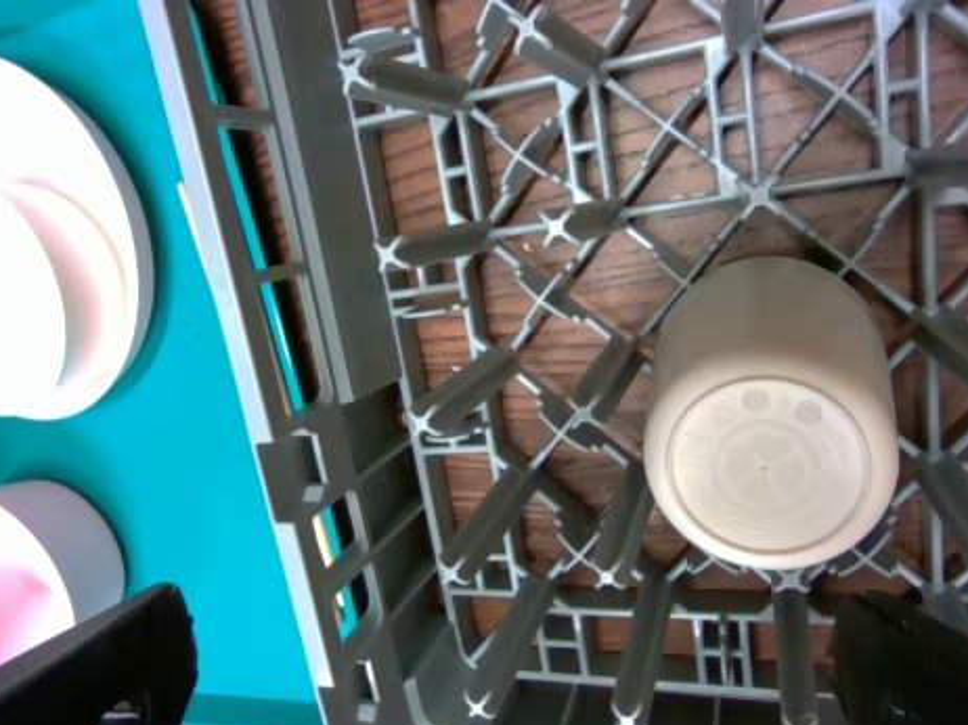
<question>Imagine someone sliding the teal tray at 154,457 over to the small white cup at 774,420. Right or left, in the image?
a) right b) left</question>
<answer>a</answer>
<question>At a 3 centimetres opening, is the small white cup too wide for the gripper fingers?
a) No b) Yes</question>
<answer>b</answer>
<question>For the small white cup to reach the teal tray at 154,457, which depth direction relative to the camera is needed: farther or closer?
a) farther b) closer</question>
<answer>a</answer>
